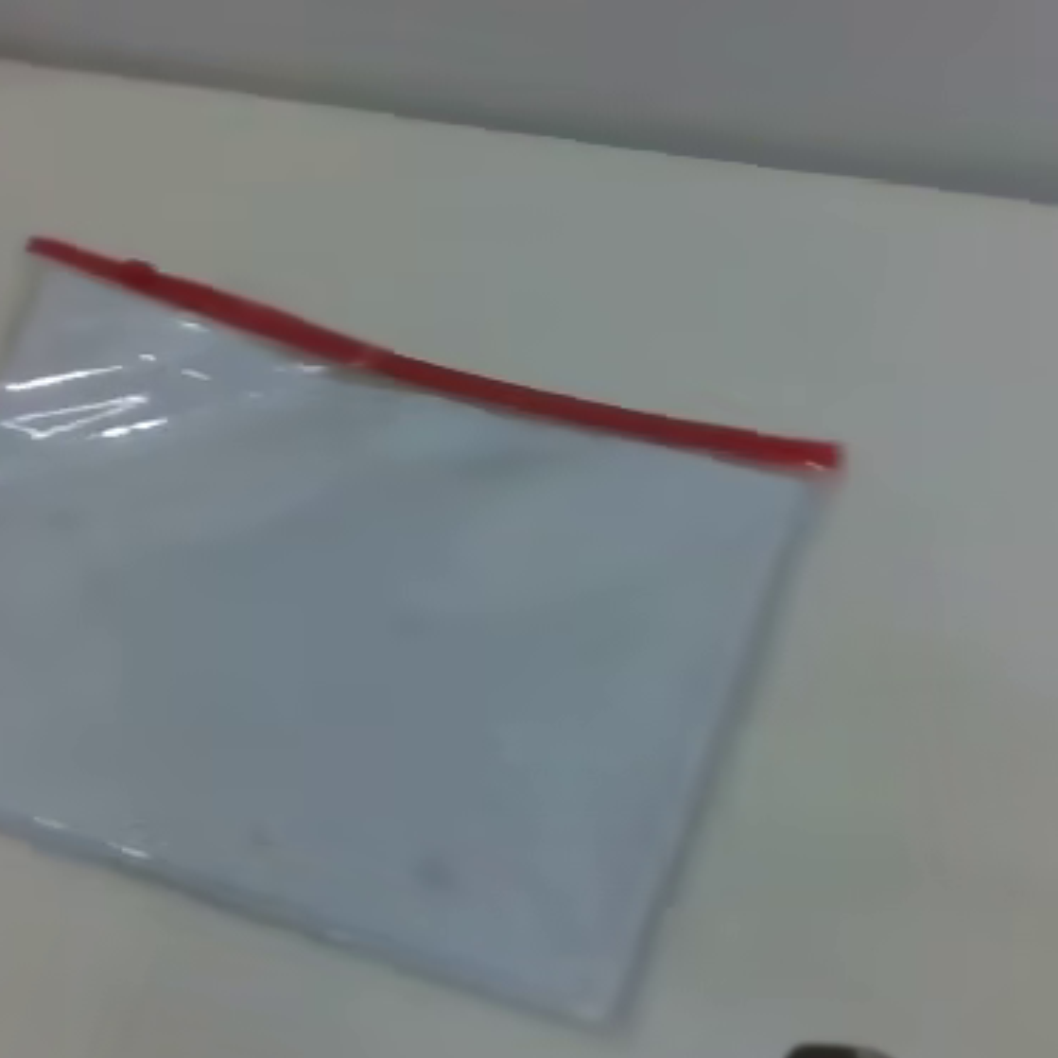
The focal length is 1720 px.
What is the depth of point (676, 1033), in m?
0.498
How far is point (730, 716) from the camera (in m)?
0.552
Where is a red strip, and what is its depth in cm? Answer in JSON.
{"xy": [747, 446], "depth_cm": 61.0}
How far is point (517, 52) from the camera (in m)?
0.704
